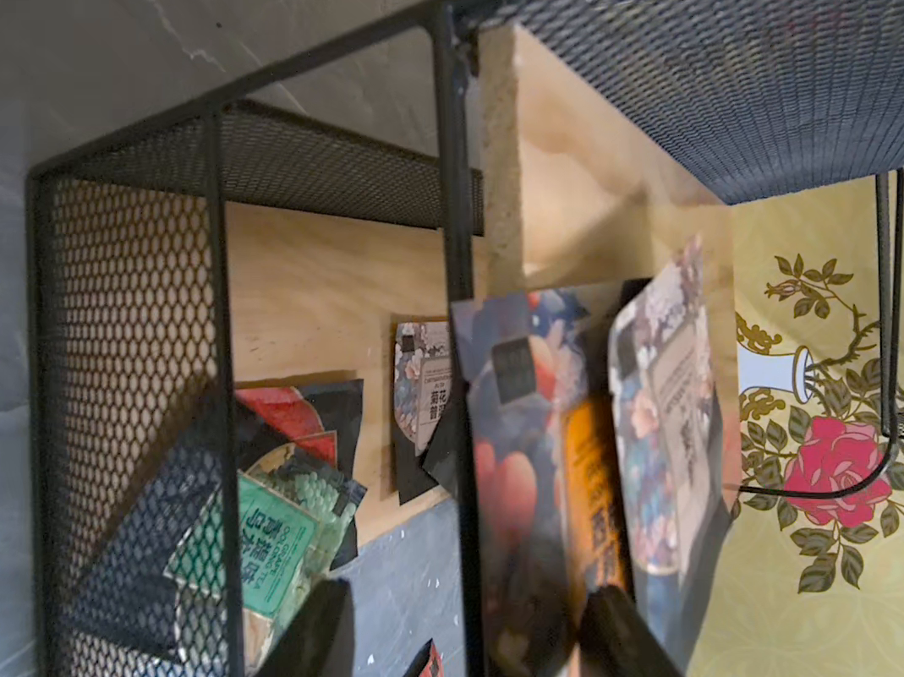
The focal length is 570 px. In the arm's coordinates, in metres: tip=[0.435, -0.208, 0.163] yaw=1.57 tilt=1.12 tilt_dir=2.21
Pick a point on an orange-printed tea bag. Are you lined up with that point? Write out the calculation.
Orange-printed tea bag: at (526, 471)
Spot straight below the gripper: (456, 614)
Gap right in the image ≈ -0.002 m
Gap up in the image ≈ 0.023 m
Image right, in the arm's axes = (cos(yaw), sin(yaw)) = (cos(1.57), sin(1.57)) = (0.001, 1.000)
Image up, in the arm's axes = (-sin(yaw), cos(yaw)) = (-1.000, 0.001)
Move = gap right × image right + gap up × image up = -0.002 × (0.001, 1.000) + 0.023 × (-1.000, 0.001) = (-0.023, -0.002) m
Goal = tip + move = (0.435, -0.208) + (-0.023, -0.002) = (0.412, -0.210) m
Distance to move = √((-0.023)² + (-0.002)²) = 0.023 m
Lined up (within 0.02 m)? 0.023 ≥ 0.02, so no
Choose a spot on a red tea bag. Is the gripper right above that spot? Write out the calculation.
Red tea bag: at (310, 416)
Spot straight below the gripper: (456, 614)
Gap right in the image ≈ 0.093 m (measured in the arm's xy plane; from this camera angle, the point appears left of the landing spot)
Gap up in the image ≈ 0.016 m
Image right, in the arm's axes = (cos(yaw), sin(yaw)) = (cos(1.57), sin(1.57)) = (0.001, 1.000)
Image up, in the arm's axes = (-sin(yaw), cos(yaw)) = (-1.000, 0.001)
Move = gap right × image right + gap up × image up = 0.093 × (0.001, 1.000) + 0.016 × (-1.000, 0.001) = (-0.016, 0.093) m
Goal = tip + move = (0.435, -0.208) + (-0.016, 0.093) = (0.419, -0.115) m
Distance to move = √((-0.016)² + 0.093²) = 0.094 m
Lined up (within 0.02 m)? 0.094 ≥ 0.02, so no
